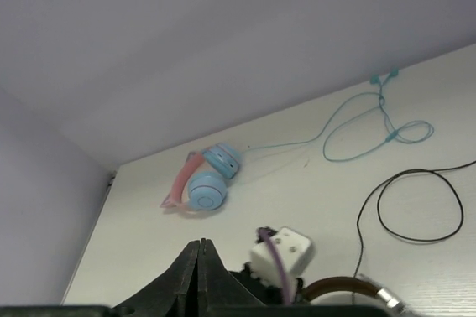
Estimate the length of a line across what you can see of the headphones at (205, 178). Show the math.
True size: about 16.0 cm
Opposite edges: (189, 208), (225, 143)
Size in pixels = sqrt((225 - 189)^2 + (208 - 143)^2) = 74 px
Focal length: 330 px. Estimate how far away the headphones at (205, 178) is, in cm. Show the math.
Depth = focal length * true size / size in pixels = 330 * 16.0 / 74 = 71.4 cm
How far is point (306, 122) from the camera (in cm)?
71.5
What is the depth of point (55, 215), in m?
0.962
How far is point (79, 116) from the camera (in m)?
0.949
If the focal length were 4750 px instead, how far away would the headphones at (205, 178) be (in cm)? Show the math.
Depth = focal length * true size / size in pixels = 4750 * 16.0 / 74 = 1027.0 cm
